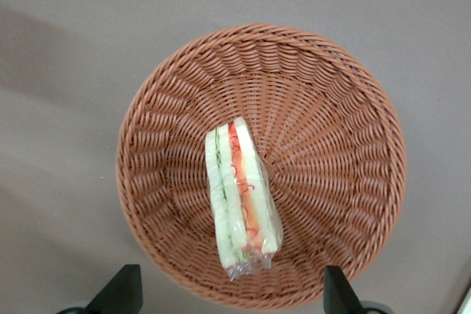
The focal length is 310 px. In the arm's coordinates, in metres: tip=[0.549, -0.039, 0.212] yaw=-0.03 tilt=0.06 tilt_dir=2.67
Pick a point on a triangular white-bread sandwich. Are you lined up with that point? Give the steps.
Triangular white-bread sandwich: at (236, 199)
Going straight down, the gripper lands at: (249, 216)
Gap right in the image ≈ -0.012 m
Gap up in the image ≈ 0.012 m
Image right, in the arm's axes = (cos(yaw), sin(yaw)) = (cos(-0.03), sin(-0.03)) = (1.000, -0.030)
Image up, in the arm's axes = (-sin(yaw), cos(yaw)) = (0.030, 1.000)
Move = gap right * image right + gap up * image up = -0.012 * (1.000, -0.030) + 0.012 * (0.030, 1.000) = (-0.012, 0.012) m
Goal = tip + move = (0.549, -0.039) + (-0.012, 0.012) = (0.537, -0.027) m
Length of the move = sqrt((-0.012)^2 + 0.012^2) = 0.017 m
Lined up (within 0.02 m)? 0.017 < 0.02, so yes
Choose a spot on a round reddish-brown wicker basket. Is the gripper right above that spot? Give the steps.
Round reddish-brown wicker basket: at (335, 146)
Going straight down, the gripper lands at: (249, 216)
Gap right in the image ≈ 0.089 m
Gap up in the image ≈ 0.052 m
Image right, in the arm's axes = (cos(yaw), sin(yaw)) = (cos(-0.03), sin(-0.03)) = (1.000, -0.030)
Image up, in the arm's axes = (-sin(yaw), cos(yaw)) = (0.030, 1.000)
Move = gap right * image right + gap up * image up = 0.089 * (1.000, -0.030) + 0.052 * (0.030, 1.000) = (0.091, 0.049) m
Goal = tip + move = (0.549, -0.039) + (0.091, 0.049) = (0.640, 0.010) m
Length of the move = sqrt(0.091^2 + 0.049^2) = 0.103 m
Lined up (within 0.02 m)? 0.103 >= 0.02, so no
